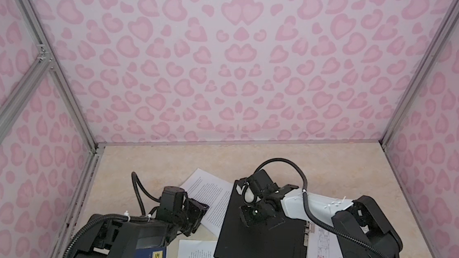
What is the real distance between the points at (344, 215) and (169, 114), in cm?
79.7
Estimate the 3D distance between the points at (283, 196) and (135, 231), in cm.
36.4
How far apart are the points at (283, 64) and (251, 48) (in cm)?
12.3
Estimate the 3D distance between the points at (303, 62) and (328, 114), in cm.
25.3
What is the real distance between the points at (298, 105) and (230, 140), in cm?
30.7
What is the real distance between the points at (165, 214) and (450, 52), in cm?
96.1
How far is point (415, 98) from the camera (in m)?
1.064
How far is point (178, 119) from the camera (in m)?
1.184
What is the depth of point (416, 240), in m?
0.971
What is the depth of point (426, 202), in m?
1.038
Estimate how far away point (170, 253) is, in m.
0.935
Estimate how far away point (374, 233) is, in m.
0.572
